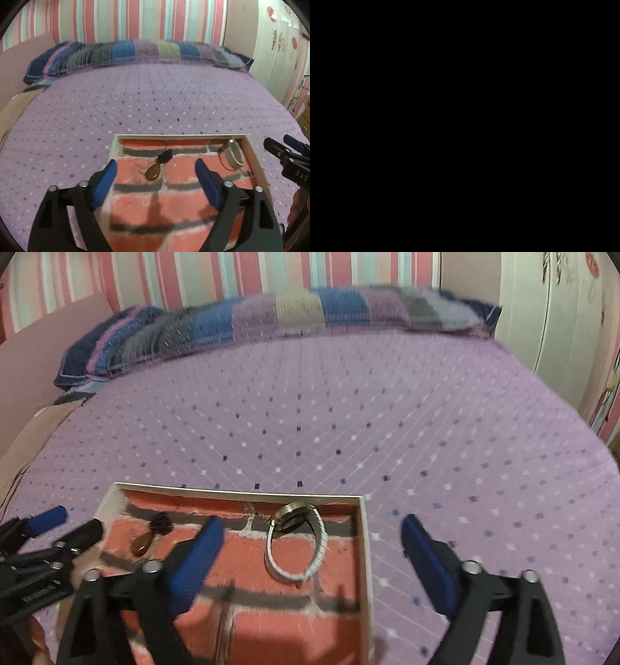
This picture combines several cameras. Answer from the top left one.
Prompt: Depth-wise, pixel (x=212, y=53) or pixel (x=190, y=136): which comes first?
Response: pixel (x=190, y=136)

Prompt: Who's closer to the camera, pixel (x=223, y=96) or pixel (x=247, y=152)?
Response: pixel (x=247, y=152)

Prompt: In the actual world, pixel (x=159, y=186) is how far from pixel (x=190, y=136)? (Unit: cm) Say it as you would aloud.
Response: thirteen centimetres

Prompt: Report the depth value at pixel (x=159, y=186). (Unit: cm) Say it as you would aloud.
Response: twenty centimetres

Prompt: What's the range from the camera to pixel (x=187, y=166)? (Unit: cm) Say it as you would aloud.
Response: twenty-three centimetres

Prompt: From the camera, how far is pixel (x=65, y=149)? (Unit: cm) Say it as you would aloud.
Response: twenty-five centimetres

